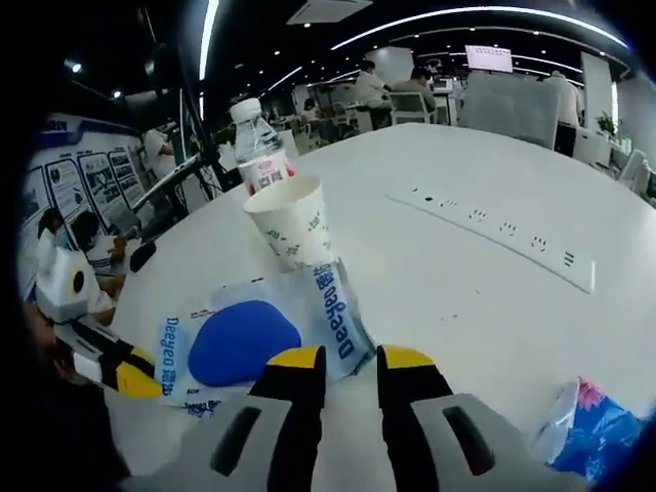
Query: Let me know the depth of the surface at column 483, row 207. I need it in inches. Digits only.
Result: 9.7
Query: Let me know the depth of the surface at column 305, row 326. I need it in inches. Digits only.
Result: 6.3
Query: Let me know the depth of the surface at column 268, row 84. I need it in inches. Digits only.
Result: 159.5
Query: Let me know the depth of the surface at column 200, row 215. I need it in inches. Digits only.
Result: 18.6
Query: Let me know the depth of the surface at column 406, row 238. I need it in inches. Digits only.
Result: 9.1
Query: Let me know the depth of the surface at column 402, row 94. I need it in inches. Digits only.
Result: 79.6
